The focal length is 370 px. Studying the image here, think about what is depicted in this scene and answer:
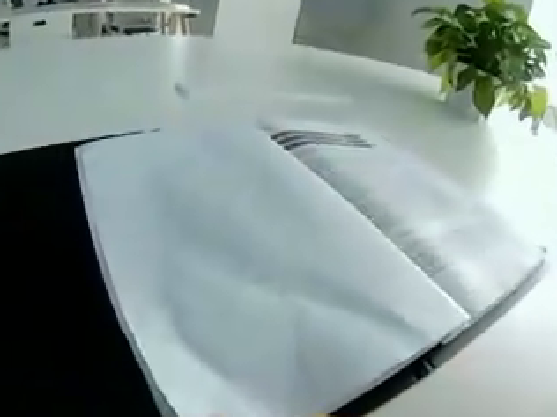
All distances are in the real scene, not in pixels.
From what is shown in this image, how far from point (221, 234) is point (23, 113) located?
0.331 meters

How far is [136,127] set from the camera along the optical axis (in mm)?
367

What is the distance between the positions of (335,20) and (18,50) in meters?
3.071

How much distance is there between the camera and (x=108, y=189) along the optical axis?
0.259 metres

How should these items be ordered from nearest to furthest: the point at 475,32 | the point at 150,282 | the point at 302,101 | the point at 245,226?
the point at 150,282
the point at 245,226
the point at 302,101
the point at 475,32

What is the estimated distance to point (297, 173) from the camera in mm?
315

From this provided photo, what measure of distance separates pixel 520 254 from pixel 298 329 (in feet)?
0.781

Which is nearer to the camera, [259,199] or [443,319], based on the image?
[443,319]

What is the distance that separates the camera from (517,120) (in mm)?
1175

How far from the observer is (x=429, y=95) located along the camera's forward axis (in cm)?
93.6

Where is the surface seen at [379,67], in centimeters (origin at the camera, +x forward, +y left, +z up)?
(117.2, -34.4, 48.6)

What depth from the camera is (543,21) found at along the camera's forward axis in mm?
1777

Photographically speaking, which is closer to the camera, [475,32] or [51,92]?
[51,92]

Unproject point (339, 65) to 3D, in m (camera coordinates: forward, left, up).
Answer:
(0.963, -0.168, 0.395)

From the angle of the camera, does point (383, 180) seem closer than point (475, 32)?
Yes

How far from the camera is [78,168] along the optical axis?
0.278 meters

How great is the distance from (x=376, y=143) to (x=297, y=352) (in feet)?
1.068

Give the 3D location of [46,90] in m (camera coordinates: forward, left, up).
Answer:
(0.444, 0.331, 0.181)

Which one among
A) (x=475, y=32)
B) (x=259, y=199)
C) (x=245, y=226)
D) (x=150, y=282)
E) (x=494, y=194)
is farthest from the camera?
(x=475, y=32)

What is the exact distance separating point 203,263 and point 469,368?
17.3 cm

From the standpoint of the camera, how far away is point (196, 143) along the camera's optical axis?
340mm

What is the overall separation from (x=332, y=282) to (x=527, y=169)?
604 millimetres

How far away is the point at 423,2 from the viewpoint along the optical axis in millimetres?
2461
